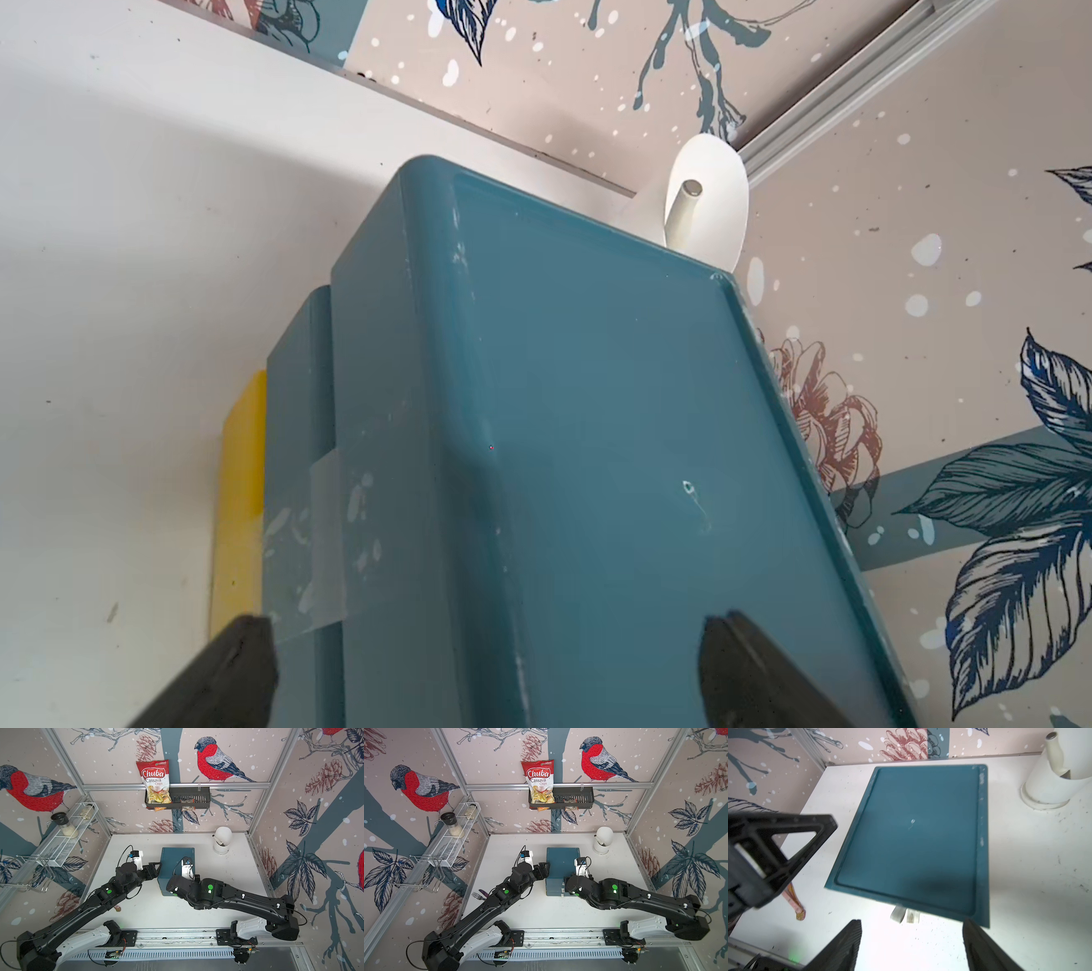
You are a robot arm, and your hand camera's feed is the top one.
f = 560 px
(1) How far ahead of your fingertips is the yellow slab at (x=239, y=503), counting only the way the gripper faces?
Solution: 5.2 inches
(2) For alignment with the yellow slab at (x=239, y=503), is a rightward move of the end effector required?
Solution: No
